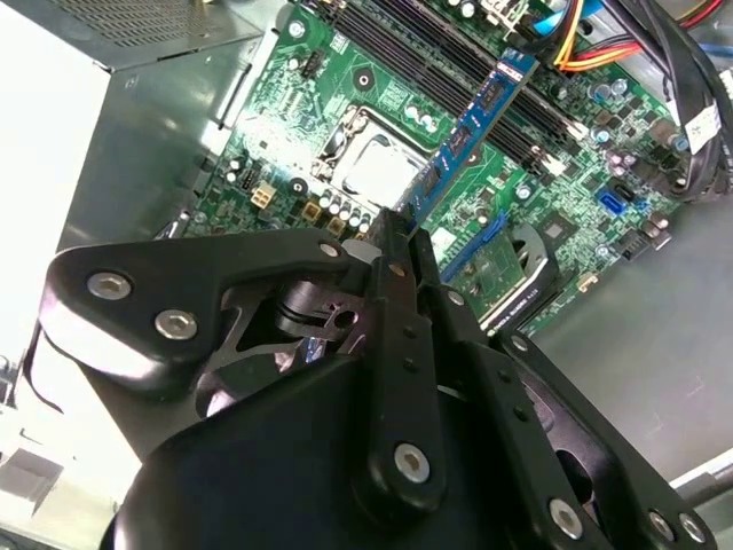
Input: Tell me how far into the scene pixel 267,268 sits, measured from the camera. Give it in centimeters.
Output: Around 9.8 centimeters.
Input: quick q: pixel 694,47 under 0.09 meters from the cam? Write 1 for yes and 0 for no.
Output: 0
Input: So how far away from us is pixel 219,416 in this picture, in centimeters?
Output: Around 6.8 centimeters.
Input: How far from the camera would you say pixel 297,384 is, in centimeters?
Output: Around 7.9 centimeters.
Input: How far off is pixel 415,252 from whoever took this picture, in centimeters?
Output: Around 15.1 centimeters.
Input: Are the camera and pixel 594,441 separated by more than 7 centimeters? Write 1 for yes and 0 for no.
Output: 1
